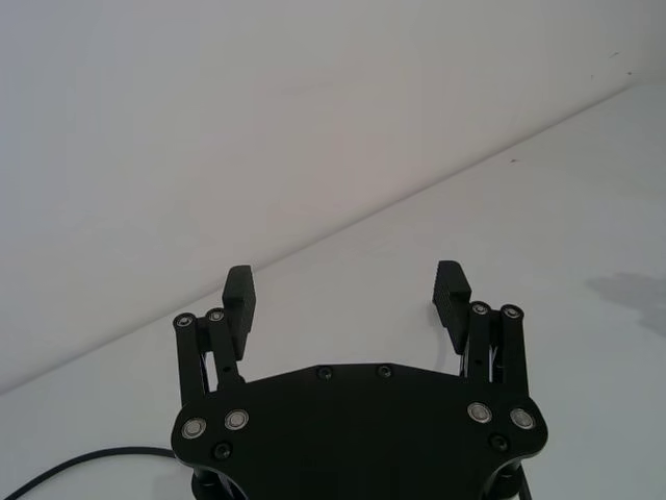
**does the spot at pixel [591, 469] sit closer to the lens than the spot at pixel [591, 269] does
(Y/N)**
Y

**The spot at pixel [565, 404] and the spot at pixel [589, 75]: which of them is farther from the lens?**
spot at pixel [589, 75]

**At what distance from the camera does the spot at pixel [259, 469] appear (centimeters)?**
8.9

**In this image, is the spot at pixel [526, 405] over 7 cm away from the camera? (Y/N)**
Y

